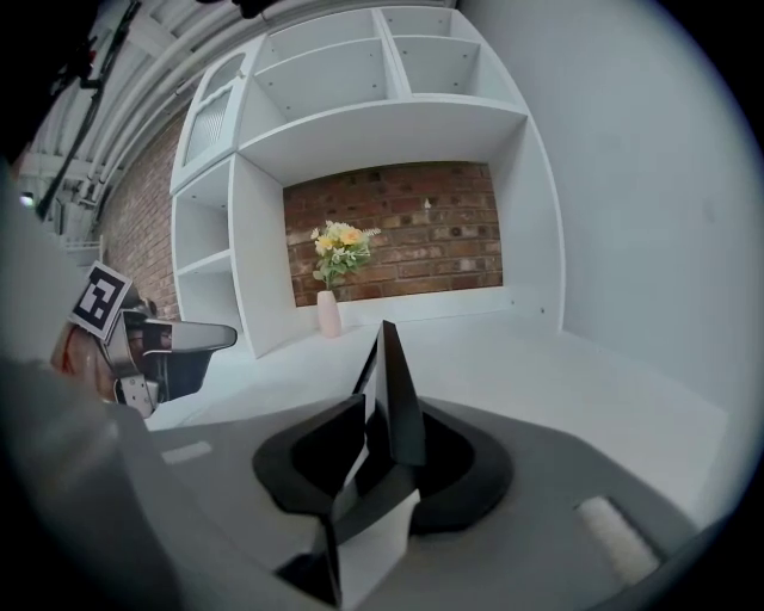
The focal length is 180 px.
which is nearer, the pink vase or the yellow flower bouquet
yellow flower bouquet

